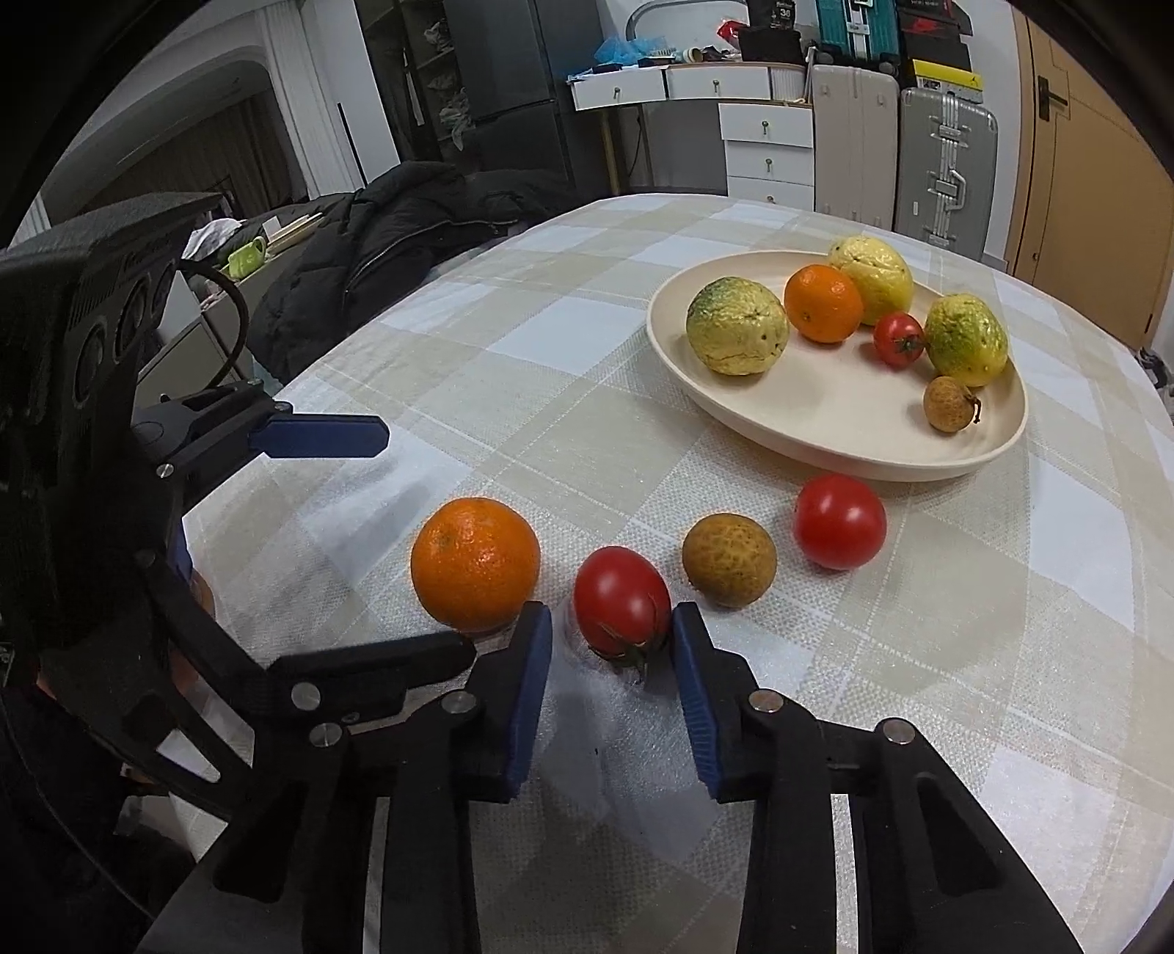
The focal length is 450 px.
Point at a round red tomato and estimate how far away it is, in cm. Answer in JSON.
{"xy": [621, 594], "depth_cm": 11.5}
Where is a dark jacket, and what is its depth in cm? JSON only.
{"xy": [373, 249], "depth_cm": 54.0}
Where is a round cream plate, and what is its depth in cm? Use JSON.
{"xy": [833, 409], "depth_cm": 17.7}
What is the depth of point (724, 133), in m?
1.170
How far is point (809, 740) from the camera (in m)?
0.066
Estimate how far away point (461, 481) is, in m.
0.186
